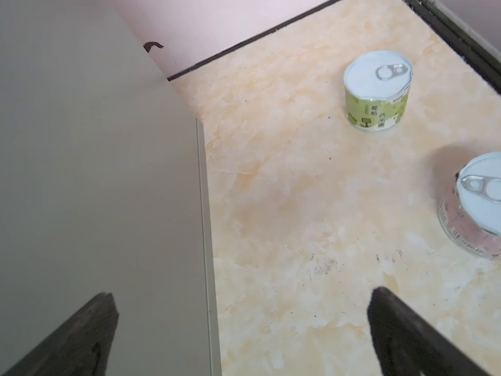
Check: the green can lies to the left of the end effector?
A. No
B. Yes
-> A
Compute the up-down displacement of the green can from the gripper's pointing axis in the end effector's frame.
A. up: 2.2 cm
B. down: 2.2 cm
-> A
Looking down the gripper's axis, how far ahead of the tips is the green can?
A. 25.7 cm
B. 102.5 cm
C. 12.9 cm
D. 51.3 cm
-> A
